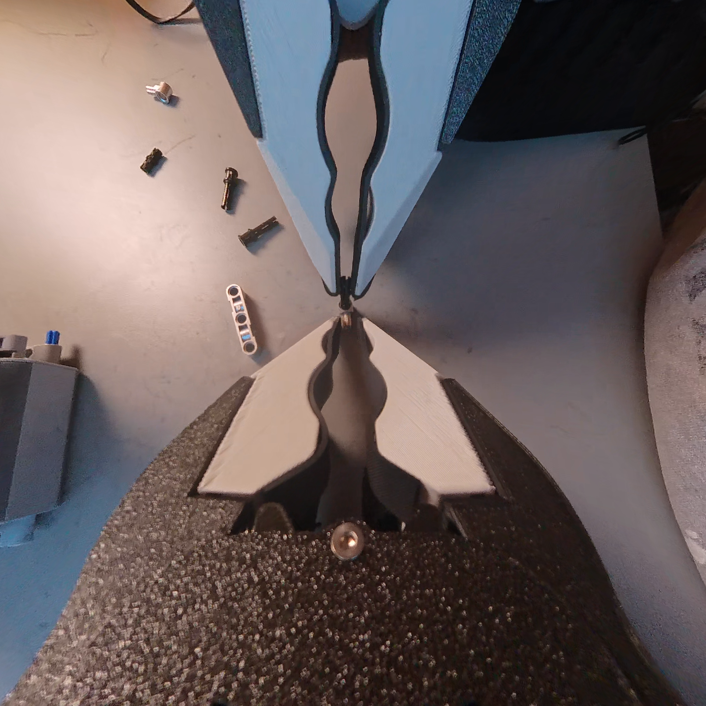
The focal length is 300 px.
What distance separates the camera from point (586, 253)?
163 millimetres

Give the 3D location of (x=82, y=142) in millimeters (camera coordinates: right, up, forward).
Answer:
(-172, 134, 189)

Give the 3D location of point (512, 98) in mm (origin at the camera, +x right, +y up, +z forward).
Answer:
(91, 145, 168)

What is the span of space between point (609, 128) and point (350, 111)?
158mm

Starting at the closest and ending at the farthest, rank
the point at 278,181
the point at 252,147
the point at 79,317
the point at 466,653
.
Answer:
the point at 466,653, the point at 278,181, the point at 79,317, the point at 252,147

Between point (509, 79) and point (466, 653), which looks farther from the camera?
point (509, 79)

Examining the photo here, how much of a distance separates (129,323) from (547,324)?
0.22 metres

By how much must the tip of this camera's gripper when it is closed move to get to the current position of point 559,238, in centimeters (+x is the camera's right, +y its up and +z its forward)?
(11.6, 5.0, 1.3)

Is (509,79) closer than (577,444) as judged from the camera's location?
No

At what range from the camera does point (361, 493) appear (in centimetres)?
13.8

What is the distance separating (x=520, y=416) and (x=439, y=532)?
0.11 m

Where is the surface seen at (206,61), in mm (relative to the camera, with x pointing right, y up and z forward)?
(-101, 200, 203)

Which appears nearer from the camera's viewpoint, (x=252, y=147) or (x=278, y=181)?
(x=278, y=181)

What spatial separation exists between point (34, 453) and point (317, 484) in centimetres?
13.7

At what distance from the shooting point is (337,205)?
0.17 metres

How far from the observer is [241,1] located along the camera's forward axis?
8.0 centimetres

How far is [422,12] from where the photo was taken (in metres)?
0.08

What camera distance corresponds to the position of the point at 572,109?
17.1cm

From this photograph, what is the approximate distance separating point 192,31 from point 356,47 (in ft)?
0.59

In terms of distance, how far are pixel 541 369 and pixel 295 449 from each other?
0.440 ft

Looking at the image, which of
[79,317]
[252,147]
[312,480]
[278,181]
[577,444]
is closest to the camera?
[312,480]

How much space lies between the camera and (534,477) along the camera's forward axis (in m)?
0.07

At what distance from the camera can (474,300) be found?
15.9 centimetres

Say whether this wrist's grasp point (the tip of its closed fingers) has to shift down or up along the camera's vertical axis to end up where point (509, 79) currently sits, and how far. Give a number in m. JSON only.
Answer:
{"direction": "up", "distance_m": 0.141}

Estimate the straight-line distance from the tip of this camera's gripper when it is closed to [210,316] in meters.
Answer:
0.08

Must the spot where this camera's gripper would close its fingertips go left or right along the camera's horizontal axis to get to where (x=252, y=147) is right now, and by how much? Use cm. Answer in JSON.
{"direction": "left", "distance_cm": 6.3}

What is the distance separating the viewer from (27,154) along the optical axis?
0.19 m
